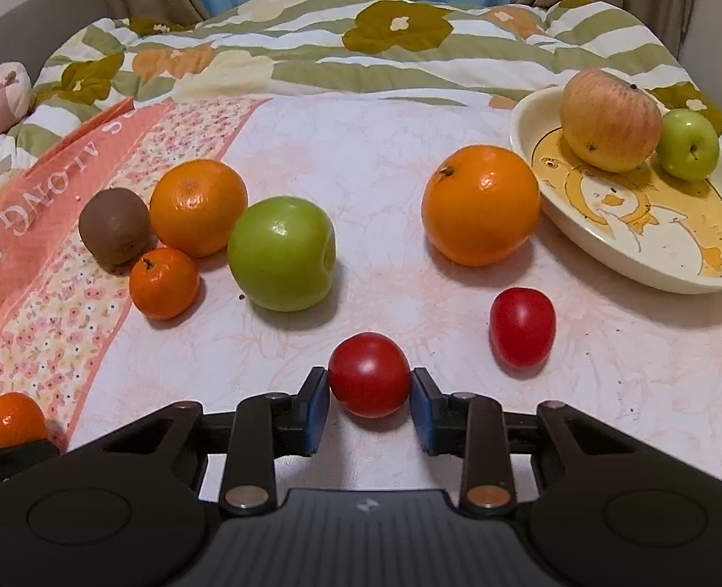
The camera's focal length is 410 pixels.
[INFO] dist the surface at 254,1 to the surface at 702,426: 1.440 metres
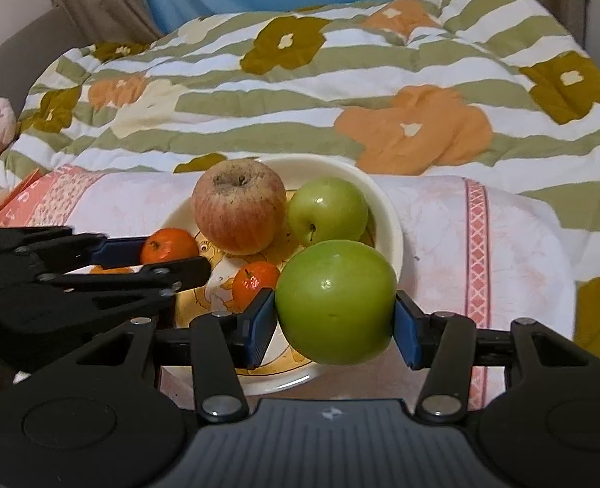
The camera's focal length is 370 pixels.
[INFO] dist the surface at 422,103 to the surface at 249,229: 0.516 metres
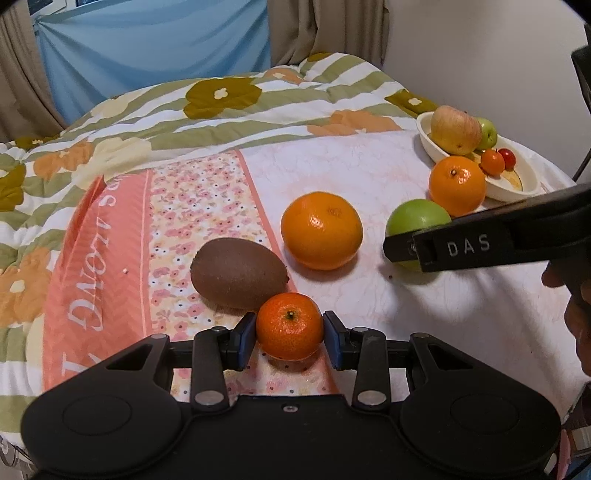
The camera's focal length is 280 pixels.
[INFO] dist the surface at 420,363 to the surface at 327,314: 0.065 metres
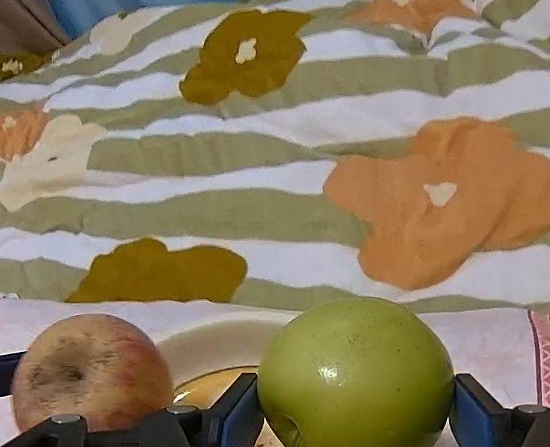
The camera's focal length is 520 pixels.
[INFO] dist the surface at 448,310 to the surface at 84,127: 0.755 metres
